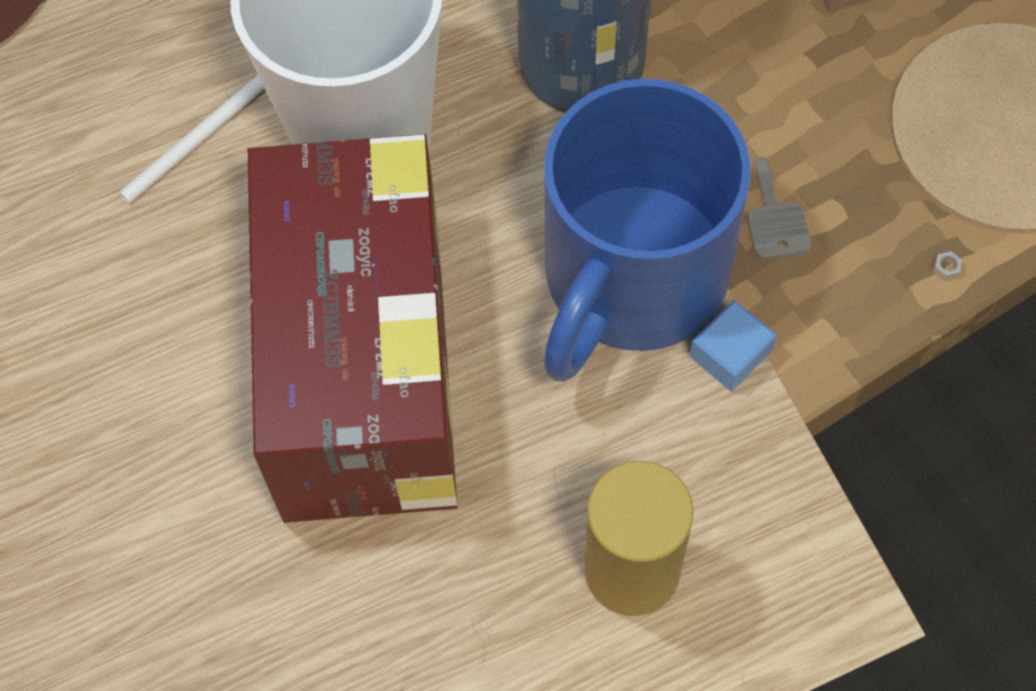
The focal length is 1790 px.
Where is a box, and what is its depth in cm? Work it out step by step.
Pixel: (349, 329)
Opposite edges: (332, 142), (358, 516)
Span in pixels = √((358 − 332)² + (516 − 142)²) = 375 px
True span ≈ 13.9 cm
Distance from the camera = focal length × true span / span in pixels = 1790 × 13.9 / 375 = 66.3 cm
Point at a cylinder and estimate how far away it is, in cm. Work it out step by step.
Pixel: (637, 536)
Opposite edges: (586, 535), (687, 540)
Span in pixels = √((687 − 586)² + (540 − 535)²) = 101 px
True span ≈ 3.4 cm
Distance from the camera = focal length × true span / span in pixels = 1790 × 3.4 / 101 = 60.3 cm
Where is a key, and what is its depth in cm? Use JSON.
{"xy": [776, 222], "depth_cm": 71.6}
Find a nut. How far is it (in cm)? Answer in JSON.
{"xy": [951, 260], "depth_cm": 70.9}
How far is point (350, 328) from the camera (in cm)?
62.1
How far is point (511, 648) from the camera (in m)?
0.65
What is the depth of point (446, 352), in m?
0.69
